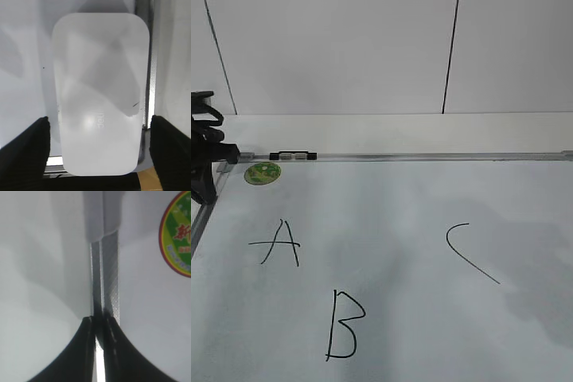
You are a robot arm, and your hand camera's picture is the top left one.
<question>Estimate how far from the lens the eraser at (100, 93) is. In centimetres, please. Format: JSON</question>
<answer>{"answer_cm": 14.5}</answer>
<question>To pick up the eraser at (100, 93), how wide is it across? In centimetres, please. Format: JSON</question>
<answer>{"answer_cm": 6.6}</answer>
